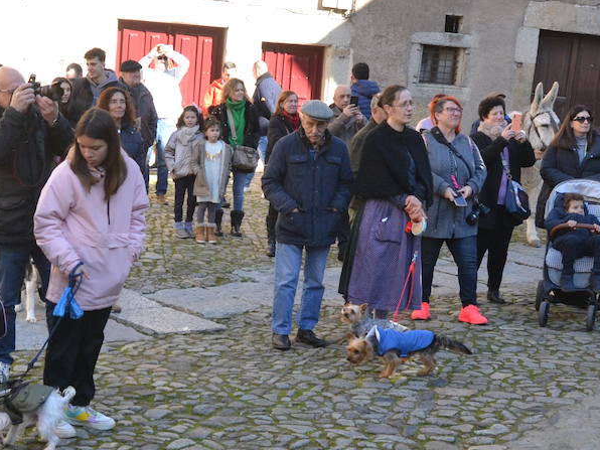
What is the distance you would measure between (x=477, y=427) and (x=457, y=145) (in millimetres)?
3150

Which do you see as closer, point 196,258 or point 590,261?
point 590,261

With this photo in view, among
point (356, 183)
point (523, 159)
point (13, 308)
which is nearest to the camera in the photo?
point (13, 308)

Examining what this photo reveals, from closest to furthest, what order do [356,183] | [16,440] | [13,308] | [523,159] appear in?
[16,440], [13,308], [356,183], [523,159]

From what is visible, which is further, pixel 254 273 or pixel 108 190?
pixel 254 273

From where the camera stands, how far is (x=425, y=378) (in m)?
7.20

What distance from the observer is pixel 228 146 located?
39.4 feet

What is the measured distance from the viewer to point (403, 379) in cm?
716

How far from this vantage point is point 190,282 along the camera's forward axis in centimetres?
990

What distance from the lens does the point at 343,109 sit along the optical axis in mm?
11383

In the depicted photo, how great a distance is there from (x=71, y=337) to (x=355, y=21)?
50.1 feet

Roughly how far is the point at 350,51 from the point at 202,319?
12402mm

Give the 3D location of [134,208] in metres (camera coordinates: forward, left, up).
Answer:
(5.78, 0.88, 0.09)

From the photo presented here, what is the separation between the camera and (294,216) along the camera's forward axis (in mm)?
7664

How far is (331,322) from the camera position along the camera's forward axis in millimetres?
8839

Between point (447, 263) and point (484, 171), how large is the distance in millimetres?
2977

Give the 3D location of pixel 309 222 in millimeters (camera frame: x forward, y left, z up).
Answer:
(7651, -62, 13)

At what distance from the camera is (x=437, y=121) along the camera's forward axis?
8.73 meters

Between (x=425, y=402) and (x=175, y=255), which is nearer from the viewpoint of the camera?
(x=425, y=402)

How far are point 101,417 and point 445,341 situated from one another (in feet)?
8.81

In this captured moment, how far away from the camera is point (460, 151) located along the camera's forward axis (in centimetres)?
874

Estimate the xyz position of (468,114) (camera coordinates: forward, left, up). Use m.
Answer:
(20.77, -3.06, 2.02)

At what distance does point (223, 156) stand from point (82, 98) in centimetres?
218
